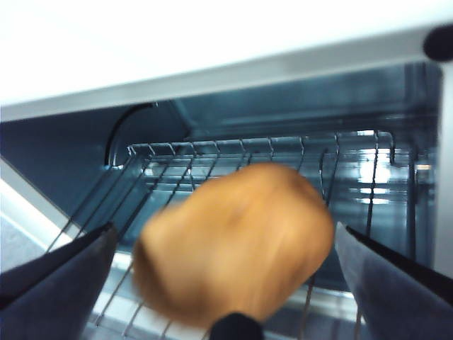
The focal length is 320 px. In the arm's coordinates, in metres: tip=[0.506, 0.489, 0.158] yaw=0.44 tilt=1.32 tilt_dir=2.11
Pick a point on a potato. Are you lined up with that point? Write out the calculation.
Potato: at (234, 240)
Going straight down, the gripper lands at: (231, 230)
Gap right in the image ≈ 0.006 m
Gap up in the image ≈ -0.018 m
Image right, in the arm's axes = (cos(yaw), sin(yaw)) = (cos(0.44), sin(0.44)) = (0.905, 0.426)
Image up, in the arm's axes = (-sin(yaw), cos(yaw)) = (-0.426, 0.905)
Move = gap right × image right + gap up × image up = 0.006 × (0.905, 0.426) + (-0.018) × (-0.426, 0.905) = (0.013, -0.014) m
Target = tip + move = (0.506, 0.489) + (0.013, -0.014) = (0.519, 0.475) m
Length of the move = √(0.013² + (-0.014)²) = 0.019 m
Lined up (within 0.02 m)? 0.019 < 0.02, so yes
